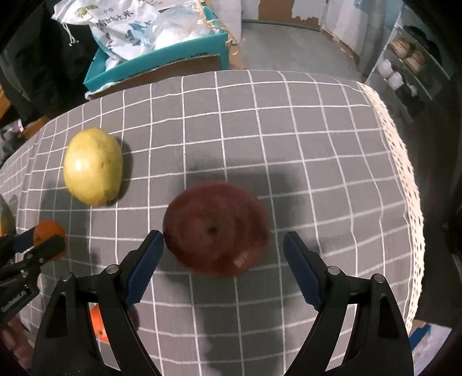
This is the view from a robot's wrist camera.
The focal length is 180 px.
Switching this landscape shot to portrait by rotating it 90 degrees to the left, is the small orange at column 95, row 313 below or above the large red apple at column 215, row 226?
Below.
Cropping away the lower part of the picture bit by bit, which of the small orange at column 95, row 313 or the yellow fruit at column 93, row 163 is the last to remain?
The yellow fruit.
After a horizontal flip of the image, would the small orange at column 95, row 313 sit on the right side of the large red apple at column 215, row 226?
Yes.
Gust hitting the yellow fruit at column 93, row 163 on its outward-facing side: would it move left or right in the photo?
Right.
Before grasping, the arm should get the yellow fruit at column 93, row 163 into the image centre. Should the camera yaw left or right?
Left.
